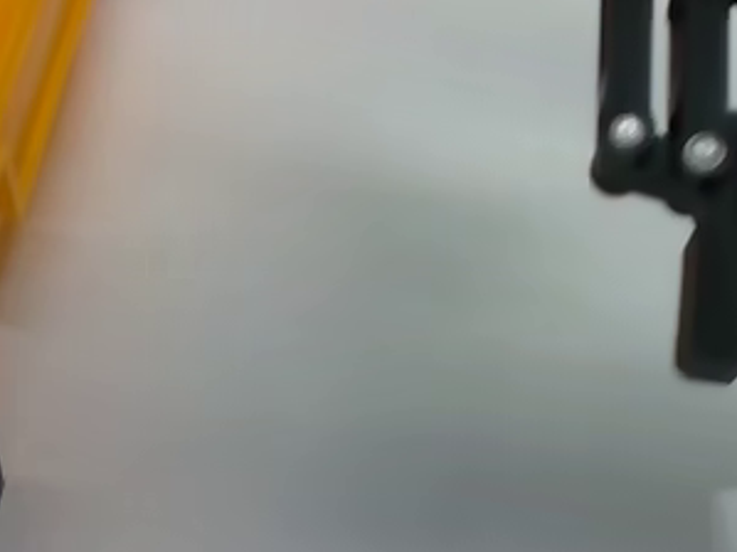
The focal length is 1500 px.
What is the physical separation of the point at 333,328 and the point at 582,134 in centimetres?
10.6

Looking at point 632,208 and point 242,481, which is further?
point 632,208

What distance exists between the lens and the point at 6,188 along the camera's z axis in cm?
37.2

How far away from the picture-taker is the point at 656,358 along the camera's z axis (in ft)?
1.357

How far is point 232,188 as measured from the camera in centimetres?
43.3

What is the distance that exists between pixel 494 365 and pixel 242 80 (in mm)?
121

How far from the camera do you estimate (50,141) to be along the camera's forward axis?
437 millimetres

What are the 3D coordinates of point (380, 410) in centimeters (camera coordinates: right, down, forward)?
(0.3, 3.6, 39.7)

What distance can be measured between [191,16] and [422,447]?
0.535ft

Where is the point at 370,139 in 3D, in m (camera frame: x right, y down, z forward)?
(0.001, -0.041, 0.448)

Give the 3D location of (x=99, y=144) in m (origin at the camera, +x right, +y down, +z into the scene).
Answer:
(-0.077, -0.038, 0.438)

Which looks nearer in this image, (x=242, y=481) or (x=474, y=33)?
(x=242, y=481)

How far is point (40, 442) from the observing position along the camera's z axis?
1.259 ft

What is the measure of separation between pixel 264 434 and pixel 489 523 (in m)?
0.062

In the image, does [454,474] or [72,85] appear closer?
[454,474]

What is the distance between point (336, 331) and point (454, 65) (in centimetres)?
10.6

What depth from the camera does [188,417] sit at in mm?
391

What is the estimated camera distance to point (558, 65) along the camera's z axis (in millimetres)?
472

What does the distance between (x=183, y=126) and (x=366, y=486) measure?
0.127 m

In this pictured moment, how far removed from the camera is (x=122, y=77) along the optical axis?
453 mm

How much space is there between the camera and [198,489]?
1.245 ft
